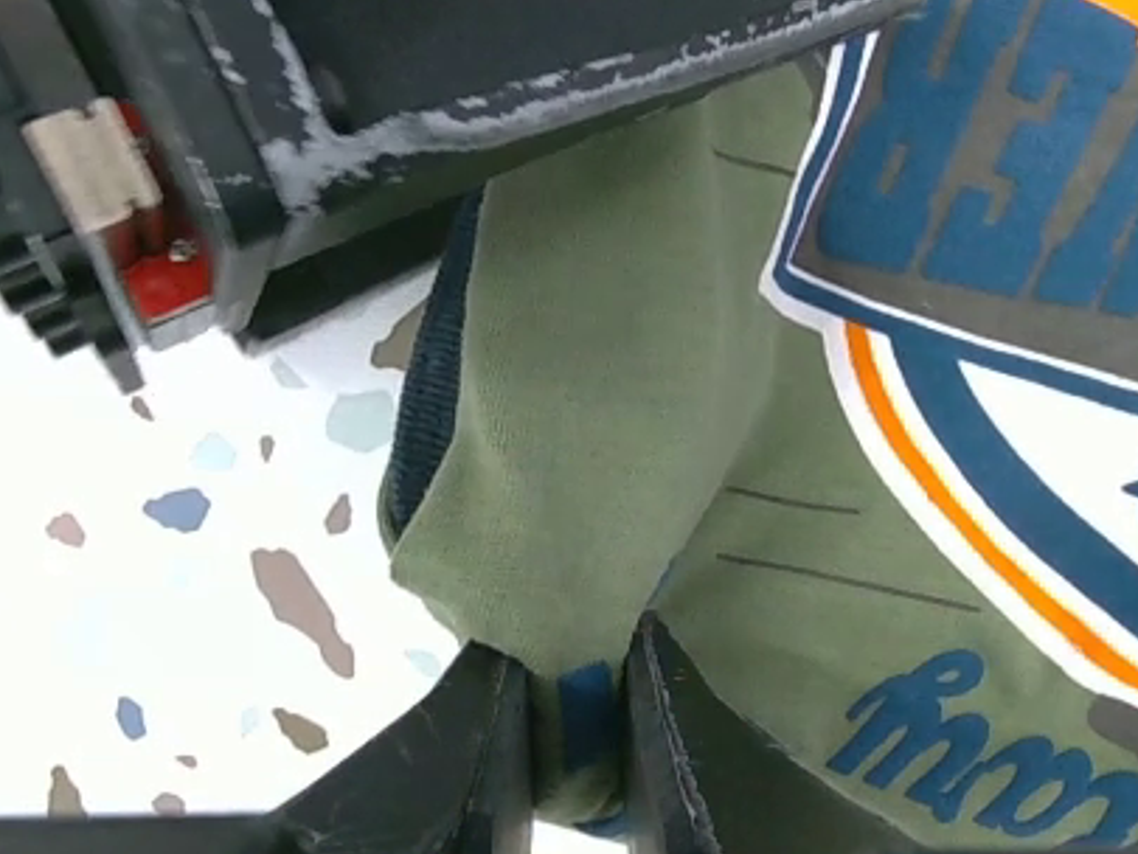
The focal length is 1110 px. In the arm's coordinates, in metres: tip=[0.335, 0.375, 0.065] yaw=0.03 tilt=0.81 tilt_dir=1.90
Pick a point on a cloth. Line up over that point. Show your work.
Cloth: at (1001, 394)
Spot straight below the gripper: (646, 588)
Offset right in the image ≈ 0.055 m
Offset up in the image ≈ 0.032 m
Image right, in the arm's axes = (cos(yaw), sin(yaw)) = (cos(0.03), sin(0.03)) = (1.000, 0.030)
Image up, in the arm's axes = (-sin(yaw), cos(yaw)) = (-0.030, 1.000)
Move = offset right * image right + offset up * image up = 0.055 * (1.000, 0.030) + 0.032 * (-0.030, 1.000) = (0.054, 0.034) m
Goal = tip + move = (0.335, 0.375) + (0.054, 0.034) = (0.389, 0.409) m
Distance to move = sqrt(0.054^2 + 0.034^2) = 0.064 m
Lined up before moving (within 0.02 m)? 0.064 >= 0.02, so no
